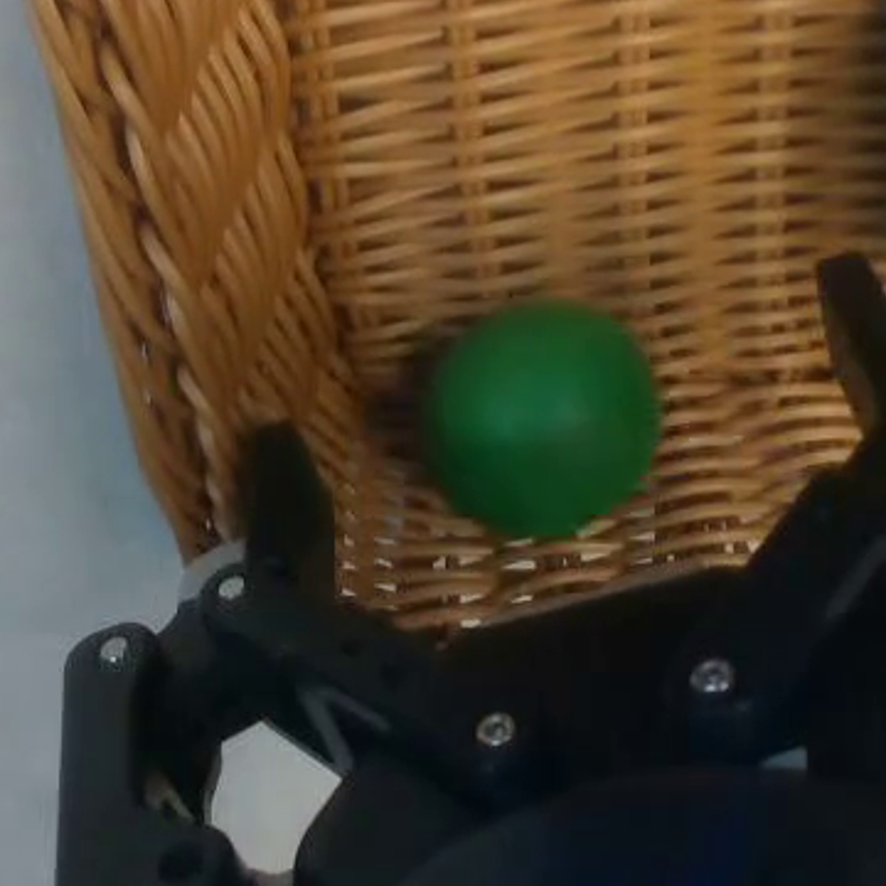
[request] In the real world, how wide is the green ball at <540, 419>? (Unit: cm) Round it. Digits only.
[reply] 4
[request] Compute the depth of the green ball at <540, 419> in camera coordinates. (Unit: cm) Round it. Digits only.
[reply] 26
